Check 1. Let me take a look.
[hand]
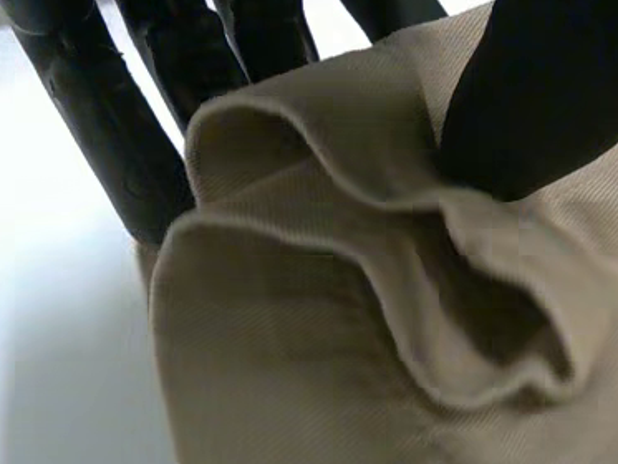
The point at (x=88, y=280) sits 28.1 cm from the camera.
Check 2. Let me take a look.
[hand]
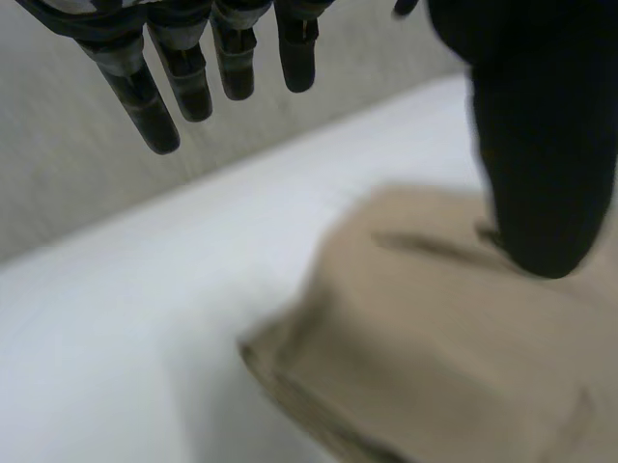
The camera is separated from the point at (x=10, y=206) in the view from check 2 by 55.2 cm.
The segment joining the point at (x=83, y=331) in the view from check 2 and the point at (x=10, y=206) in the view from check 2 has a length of 30.0 cm.
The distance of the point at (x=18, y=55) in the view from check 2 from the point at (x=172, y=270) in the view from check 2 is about 37.2 cm.
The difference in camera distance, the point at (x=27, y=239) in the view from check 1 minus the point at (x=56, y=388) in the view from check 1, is 5.6 cm.
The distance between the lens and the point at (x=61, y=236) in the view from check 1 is 30.1 cm.
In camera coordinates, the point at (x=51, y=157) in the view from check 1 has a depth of 34.5 cm.
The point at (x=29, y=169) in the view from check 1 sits 33.9 cm from the camera.
